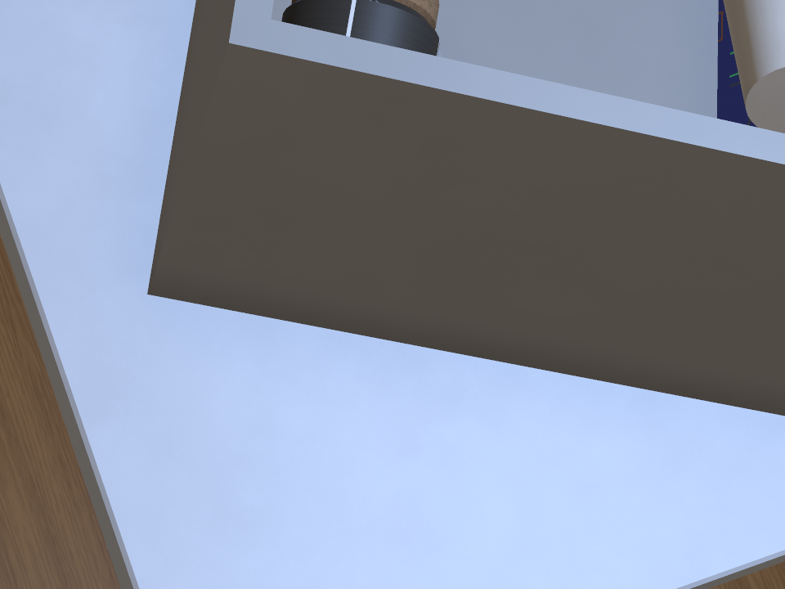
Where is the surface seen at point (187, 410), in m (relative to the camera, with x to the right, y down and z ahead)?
(-0.093, 0.052, 0.825)

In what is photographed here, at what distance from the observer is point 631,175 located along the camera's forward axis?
70.8 centimetres

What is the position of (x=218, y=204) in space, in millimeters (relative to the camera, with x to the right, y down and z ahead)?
(-72, -37, 759)

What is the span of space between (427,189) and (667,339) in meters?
0.167

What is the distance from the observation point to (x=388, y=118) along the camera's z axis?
686mm

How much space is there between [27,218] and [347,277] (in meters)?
0.155

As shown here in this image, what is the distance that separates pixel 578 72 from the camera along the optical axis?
95.4 centimetres

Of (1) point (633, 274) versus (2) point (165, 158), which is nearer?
(1) point (633, 274)

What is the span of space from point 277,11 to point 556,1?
0.154 m

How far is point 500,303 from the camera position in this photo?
2.687 feet

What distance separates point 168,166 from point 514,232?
0.646ft

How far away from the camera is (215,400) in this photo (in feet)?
2.723

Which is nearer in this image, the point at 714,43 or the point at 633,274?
the point at 633,274

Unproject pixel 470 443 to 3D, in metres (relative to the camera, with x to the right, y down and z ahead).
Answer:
(0.037, 0.070, 0.853)

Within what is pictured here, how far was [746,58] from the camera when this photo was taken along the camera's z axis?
2.706ft

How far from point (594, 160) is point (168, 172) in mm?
244

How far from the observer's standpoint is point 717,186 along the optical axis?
2.327 feet

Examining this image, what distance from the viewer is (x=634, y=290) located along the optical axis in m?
0.795

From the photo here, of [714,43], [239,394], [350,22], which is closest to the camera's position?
[350,22]

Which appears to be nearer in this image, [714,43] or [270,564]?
[270,564]

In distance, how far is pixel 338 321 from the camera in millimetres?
850

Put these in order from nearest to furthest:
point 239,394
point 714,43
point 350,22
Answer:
1. point 350,22
2. point 239,394
3. point 714,43

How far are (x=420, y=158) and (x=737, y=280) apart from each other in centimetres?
16.0
